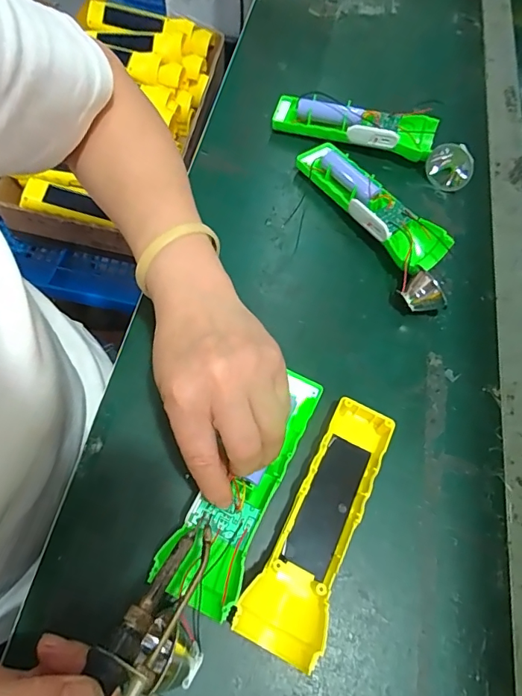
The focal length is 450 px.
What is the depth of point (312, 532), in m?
0.280
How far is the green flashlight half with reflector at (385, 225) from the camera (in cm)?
41.0
